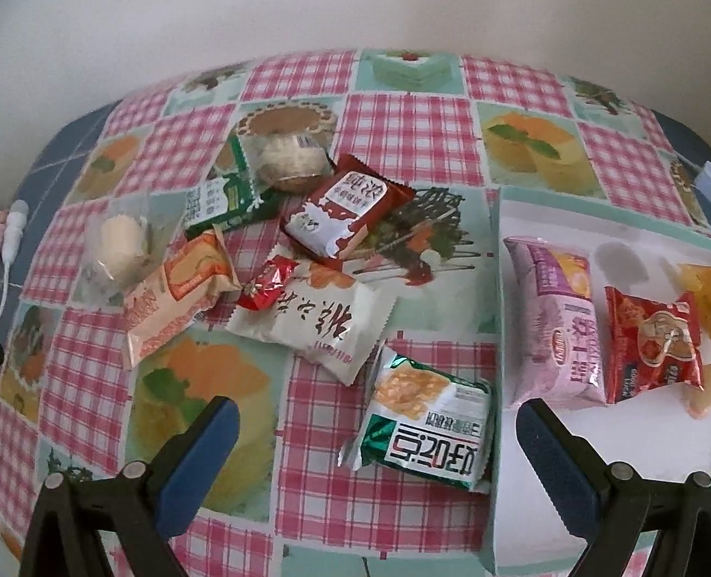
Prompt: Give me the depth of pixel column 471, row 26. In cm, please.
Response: 30.3 cm.

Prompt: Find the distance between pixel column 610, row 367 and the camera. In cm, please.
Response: 15.5 cm.

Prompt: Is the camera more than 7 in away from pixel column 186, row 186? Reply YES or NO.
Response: YES.

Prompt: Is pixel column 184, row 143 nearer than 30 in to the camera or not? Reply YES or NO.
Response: YES.

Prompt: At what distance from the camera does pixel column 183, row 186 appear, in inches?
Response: 10.8 in.

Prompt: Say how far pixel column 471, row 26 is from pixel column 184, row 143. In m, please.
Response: 0.367 m.

